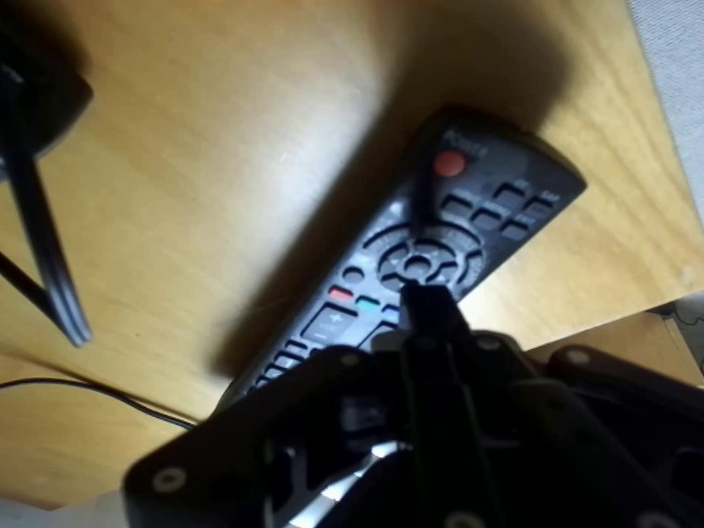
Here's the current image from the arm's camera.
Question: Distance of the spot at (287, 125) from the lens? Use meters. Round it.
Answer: 0.16

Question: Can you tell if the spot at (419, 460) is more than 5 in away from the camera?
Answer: No

